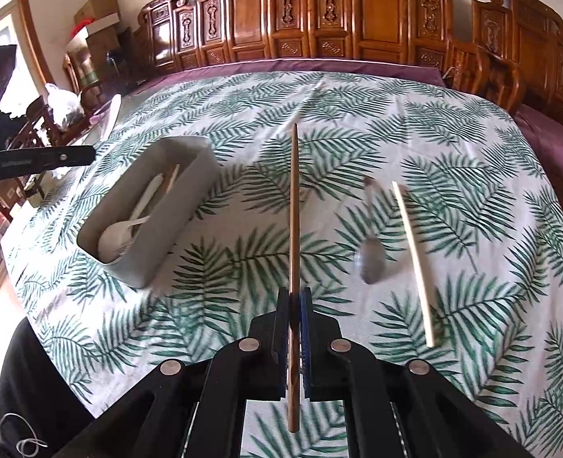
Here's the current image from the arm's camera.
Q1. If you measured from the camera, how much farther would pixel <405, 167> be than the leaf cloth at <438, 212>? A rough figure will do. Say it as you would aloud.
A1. Five centimetres

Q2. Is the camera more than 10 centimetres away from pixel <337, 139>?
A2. Yes

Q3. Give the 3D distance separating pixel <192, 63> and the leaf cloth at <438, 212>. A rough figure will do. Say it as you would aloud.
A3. One hundred seventy centimetres

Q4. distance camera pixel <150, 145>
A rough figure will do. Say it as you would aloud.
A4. Thirty-four centimetres

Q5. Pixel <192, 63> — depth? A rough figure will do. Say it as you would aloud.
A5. One hundred thirty-two centimetres

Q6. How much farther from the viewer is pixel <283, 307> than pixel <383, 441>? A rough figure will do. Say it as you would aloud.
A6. Seven centimetres

